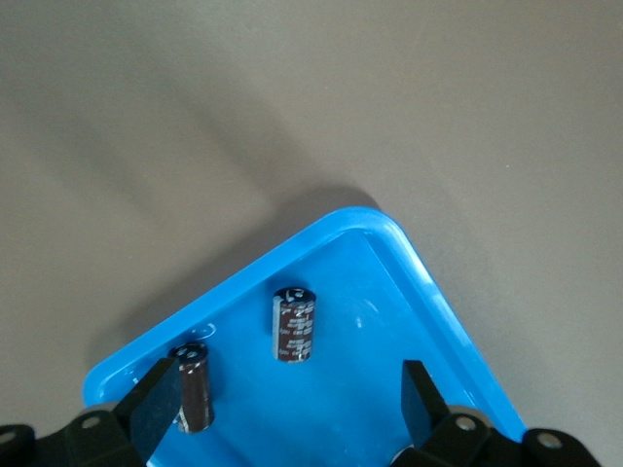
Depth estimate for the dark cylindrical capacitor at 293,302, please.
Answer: ~25.3 cm
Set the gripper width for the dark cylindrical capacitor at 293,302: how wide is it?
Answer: ~2.7 cm
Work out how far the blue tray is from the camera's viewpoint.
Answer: ~30.9 cm
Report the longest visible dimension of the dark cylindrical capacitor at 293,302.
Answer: ~5.2 cm
